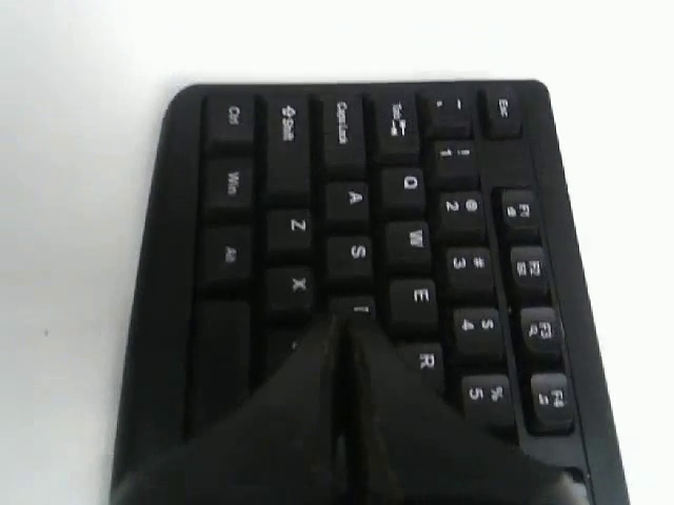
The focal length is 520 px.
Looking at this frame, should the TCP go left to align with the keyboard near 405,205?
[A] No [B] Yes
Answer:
[A]
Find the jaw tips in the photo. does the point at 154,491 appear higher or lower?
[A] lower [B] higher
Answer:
[A]
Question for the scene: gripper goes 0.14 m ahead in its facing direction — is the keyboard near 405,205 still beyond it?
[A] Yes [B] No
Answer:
[B]
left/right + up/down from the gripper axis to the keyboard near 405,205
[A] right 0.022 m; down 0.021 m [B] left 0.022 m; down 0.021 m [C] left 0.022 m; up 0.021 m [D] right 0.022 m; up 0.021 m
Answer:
[D]
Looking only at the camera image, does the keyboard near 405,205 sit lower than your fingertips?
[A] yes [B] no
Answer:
[B]
